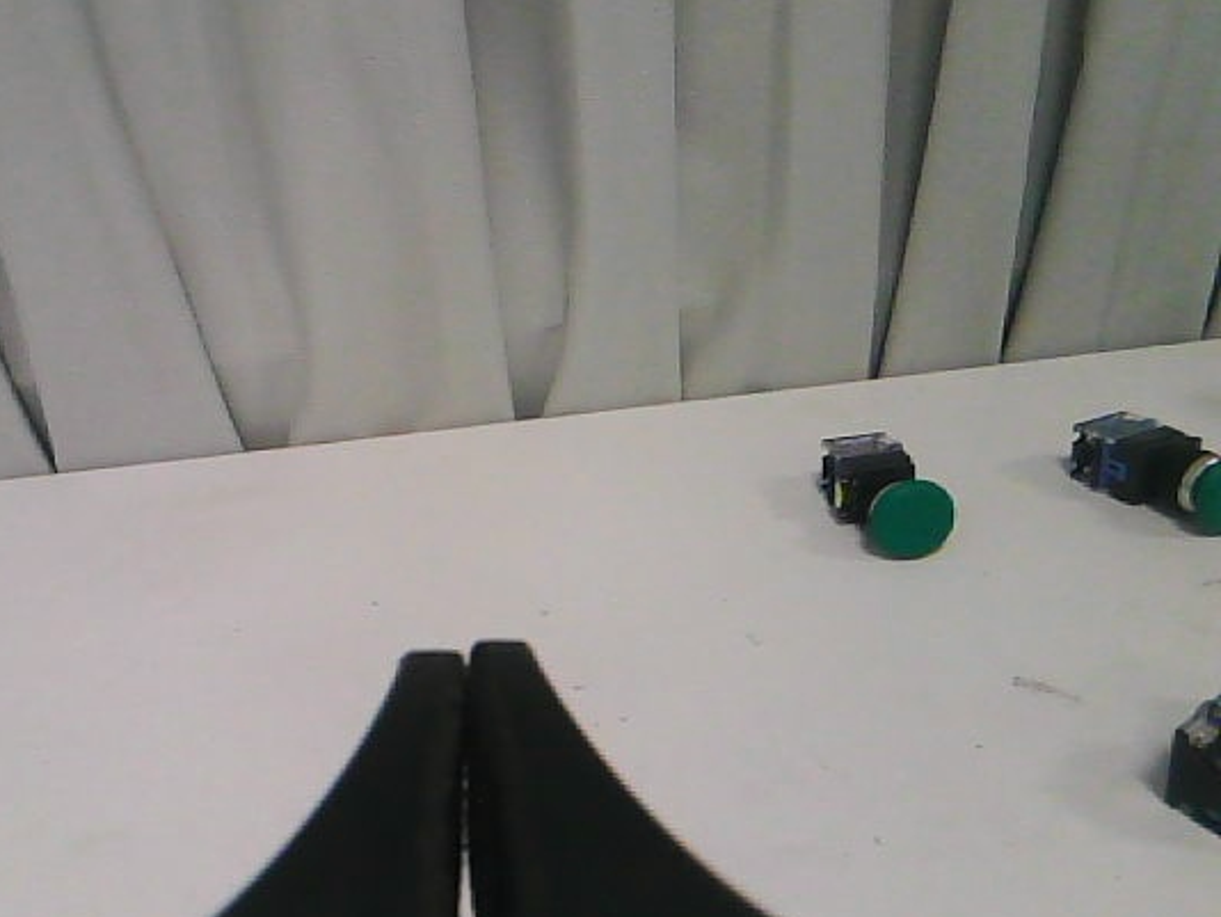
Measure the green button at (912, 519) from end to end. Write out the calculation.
Real size ≈ 3.7 cm
Edges: (867, 519), (954, 519)
Size in the image = 954 - 867 = 87 px
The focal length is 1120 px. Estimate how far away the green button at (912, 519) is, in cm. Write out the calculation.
Distance = focal length * real size / size in the image = 1120 * 3.7 / 87 = 47.6 cm
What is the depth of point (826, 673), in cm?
44.3
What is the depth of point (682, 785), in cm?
39.4
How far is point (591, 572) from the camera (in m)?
0.53
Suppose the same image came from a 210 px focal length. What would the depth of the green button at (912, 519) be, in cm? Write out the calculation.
Distance = focal length * real size / size in the image = 210 * 3.7 / 87 = 8.9 cm
